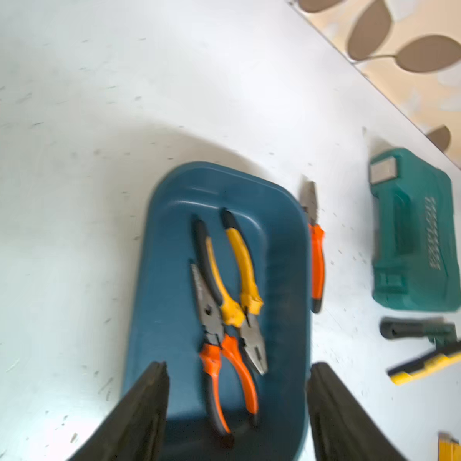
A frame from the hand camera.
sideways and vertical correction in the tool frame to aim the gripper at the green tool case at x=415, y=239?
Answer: 10.7 inches right, 4.2 inches down.
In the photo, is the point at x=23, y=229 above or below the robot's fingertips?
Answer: Above.
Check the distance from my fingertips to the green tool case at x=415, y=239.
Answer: 16.1 inches.
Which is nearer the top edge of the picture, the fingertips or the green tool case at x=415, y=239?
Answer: The green tool case at x=415, y=239.
